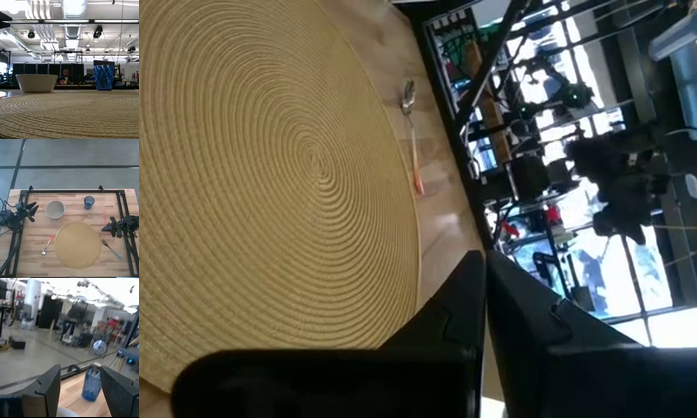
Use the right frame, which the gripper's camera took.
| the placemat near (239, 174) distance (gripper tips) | 18.5 cm |
